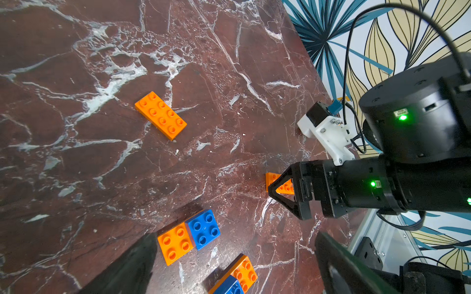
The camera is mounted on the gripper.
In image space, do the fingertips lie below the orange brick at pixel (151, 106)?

Yes.

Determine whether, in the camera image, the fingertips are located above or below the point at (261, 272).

Above.

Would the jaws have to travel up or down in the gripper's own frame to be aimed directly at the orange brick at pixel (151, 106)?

Up.

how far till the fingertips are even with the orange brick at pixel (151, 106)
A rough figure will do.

Approx. 0.16 m.

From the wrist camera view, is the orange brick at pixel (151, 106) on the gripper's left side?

Yes.

